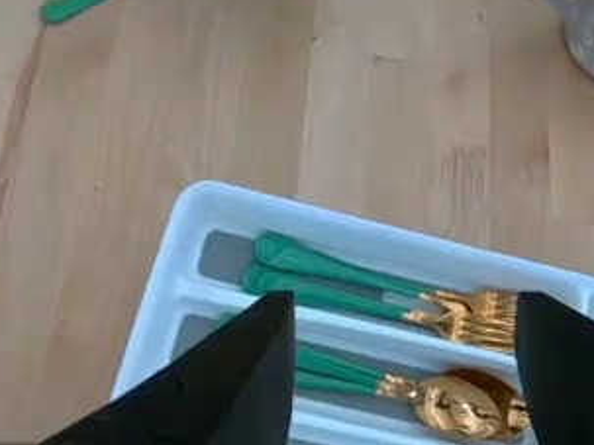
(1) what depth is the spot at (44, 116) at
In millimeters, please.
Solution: approx. 440 mm
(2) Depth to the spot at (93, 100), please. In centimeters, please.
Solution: approx. 44.7 cm
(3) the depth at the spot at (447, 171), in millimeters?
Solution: approx. 456 mm
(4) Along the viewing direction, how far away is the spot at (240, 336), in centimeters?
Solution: approx. 8.4 cm
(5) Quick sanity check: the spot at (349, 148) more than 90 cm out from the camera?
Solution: no
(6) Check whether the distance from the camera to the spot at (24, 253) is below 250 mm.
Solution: no
